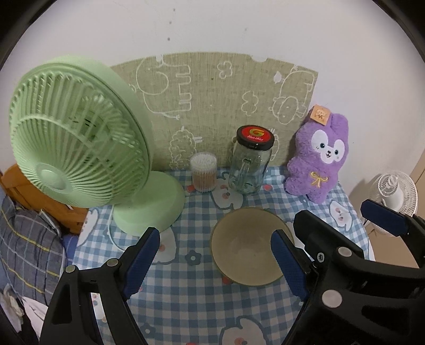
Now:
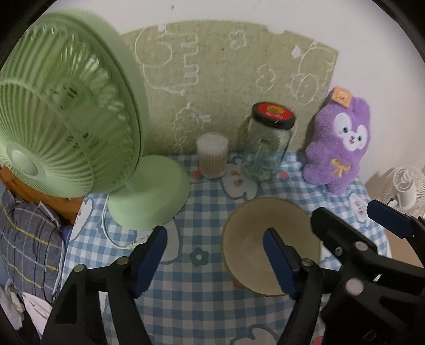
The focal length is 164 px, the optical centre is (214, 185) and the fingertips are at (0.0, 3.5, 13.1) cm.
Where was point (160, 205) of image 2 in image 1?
[159, 215]
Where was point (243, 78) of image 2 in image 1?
[230, 104]
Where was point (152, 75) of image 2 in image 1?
[152, 101]
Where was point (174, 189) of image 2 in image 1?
[171, 200]
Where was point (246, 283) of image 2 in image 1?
[235, 279]
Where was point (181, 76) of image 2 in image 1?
[176, 103]
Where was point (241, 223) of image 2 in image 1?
[227, 229]
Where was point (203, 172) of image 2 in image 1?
[196, 186]
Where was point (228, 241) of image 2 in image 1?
[216, 244]
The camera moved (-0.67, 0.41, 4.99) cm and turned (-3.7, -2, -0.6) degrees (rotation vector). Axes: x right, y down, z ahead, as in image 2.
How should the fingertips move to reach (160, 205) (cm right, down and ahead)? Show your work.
In image 1: (159, 215)
Lens distortion: small
Corrected for the turn = (159, 215) rotated by (3.7, 2, 0.6) degrees = (166, 203)
Shift in x = 166 − 160 = 6 px, too small to triangulate
Depth ≈ 26.2 cm
Right of the camera ≈ -9.1 cm
Down from the camera ≈ 3.3 cm
From the fingertips = (right, down, depth) − fingertips = (-9.1, 3.3, 26.2) − (0.0, 3.5, 13.1) = (-9.1, -0.2, 13.1) cm
Between the fingers? no
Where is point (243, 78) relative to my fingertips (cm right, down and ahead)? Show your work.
In image 1: (230, 104)
Lens distortion: too large to triangulate
Depth ≈ 23.6 cm
Right of the camera ≈ 5.0 cm
Down from the camera ≈ -18.5 cm
From the fingertips = (right, down, depth) − fingertips = (5.0, -18.5, 23.6) − (0.0, 3.5, 13.1) = (5.0, -22.0, 10.5) cm
Between the fingers? no
